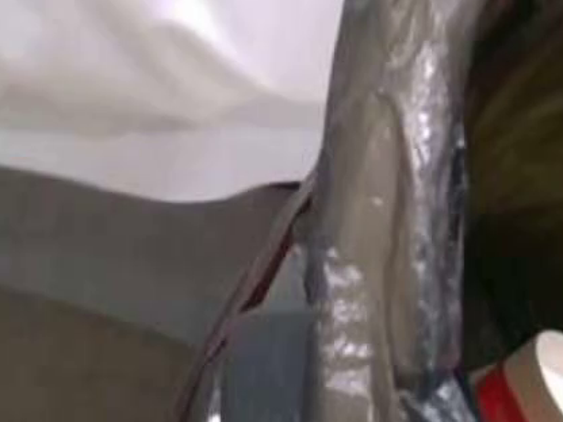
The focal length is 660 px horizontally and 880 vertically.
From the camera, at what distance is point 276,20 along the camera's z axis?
0.397 m

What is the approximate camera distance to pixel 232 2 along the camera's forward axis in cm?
38.9

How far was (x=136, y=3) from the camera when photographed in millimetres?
380

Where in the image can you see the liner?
(378, 322)

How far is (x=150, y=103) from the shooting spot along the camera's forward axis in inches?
16.59

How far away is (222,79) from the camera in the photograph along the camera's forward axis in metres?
0.411
